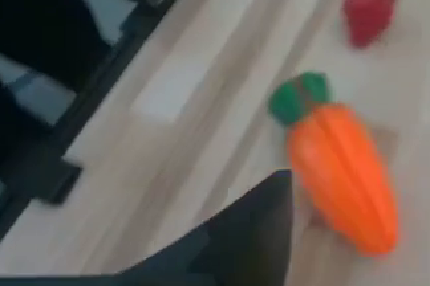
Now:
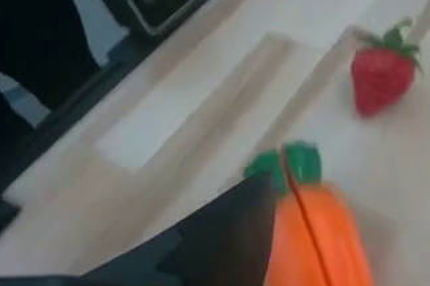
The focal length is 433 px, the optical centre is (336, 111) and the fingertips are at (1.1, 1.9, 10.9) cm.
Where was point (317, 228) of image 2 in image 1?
[337, 134]
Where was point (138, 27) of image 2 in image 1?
[143, 0]
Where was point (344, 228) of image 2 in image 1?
[358, 133]
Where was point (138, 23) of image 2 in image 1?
out of view
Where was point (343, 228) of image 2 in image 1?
[357, 133]
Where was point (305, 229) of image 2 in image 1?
[326, 139]
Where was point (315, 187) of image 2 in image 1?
[329, 105]
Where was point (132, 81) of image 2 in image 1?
[149, 48]
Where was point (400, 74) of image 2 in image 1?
[383, 8]
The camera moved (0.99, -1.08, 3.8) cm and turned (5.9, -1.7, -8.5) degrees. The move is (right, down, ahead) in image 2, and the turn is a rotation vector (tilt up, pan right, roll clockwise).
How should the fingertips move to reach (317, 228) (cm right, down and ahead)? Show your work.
In image 1: (337, 134)
Lens distortion: small
Corrected for the turn = (337, 134) rotated by (-5.9, 1.7, 8.5) degrees = (343, 180)
Parallax in y = 180 - 228 = -48 px
Pixels from centre = 180 - 111 = 69 px
Depth = (focal length × move down - pixels from centre × move ahead) / parallax = (433 × (-1.08) - 69 × 3.8) / (-48) = (-467.64 - 262.2) / (-48) = -729.84 / (-48) = 15.2 cm
Right of the camera = (x - centre x) × depth / focal length = (317 - 336) × 15.2 / 433 = -0.7 cm
Down from the camera = (y - centre y) × depth / focal length = (228 - 111) × 15.2 / 433 = 4.1 cm
Offset = (right, down, depth) - fingertips = (-0.7, 4.1, 15.2) - (1.1, 1.9, 10.9) = (-1.8, 2.2, 4.3) cm
Between the fingers? no
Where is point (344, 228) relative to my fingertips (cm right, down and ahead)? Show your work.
In image 1: (358, 133)
Lens distortion: small
Corrected for the turn = (358, 133) rotated by (-5.9, 1.7, 8.5) degrees = (364, 182)
Parallax in y = 182 - 228 = -46 px
Pixels from centre = 182 - 111 = 71 px
Depth = (focal length × move down - pixels from centre × move ahead) / parallax = (433 × (-1.08) - 71 × 3.8) / (-46) = (-467.64 - 269.8) / (-46) = -737.44 / (-46) = 16.0 cm
Right of the camera = (x - centre x) × depth / focal length = (344 - 336) × 16.0 / 433 = 0.3 cm
Down from the camera = (y - centre y) × depth / focal length = (228 - 111) × 16.0 / 433 = 4.3 cm
Offset = (right, down, depth) - fingertips = (0.3, 4.3, 16.0) - (1.1, 1.9, 10.9) = (-0.8, 2.4, 5.1) cm
Between the fingers? no
